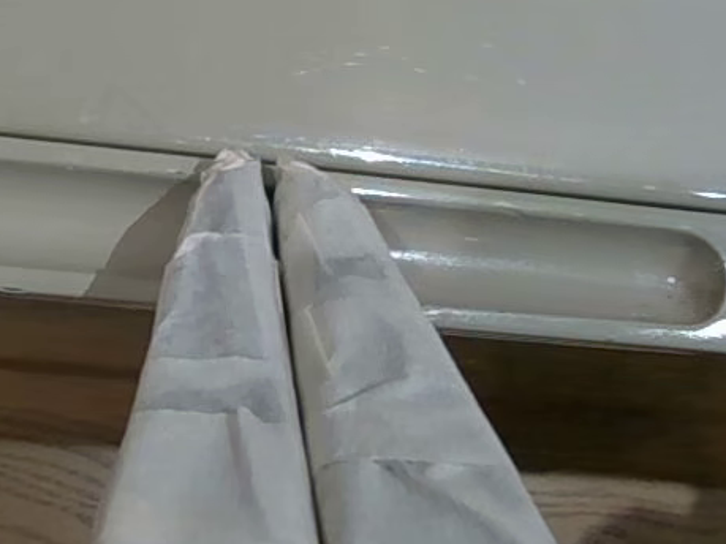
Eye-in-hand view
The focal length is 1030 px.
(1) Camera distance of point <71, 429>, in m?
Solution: Approx. 0.699 m.
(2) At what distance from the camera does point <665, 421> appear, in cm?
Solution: Approx. 83.6 cm.
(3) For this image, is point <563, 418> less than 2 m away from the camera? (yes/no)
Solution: Yes.
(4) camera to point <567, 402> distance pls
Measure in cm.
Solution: Approx. 81.2 cm.
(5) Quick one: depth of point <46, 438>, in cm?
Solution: Approx. 69.3 cm.
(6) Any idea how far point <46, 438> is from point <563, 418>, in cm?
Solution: Approx. 38.2 cm.
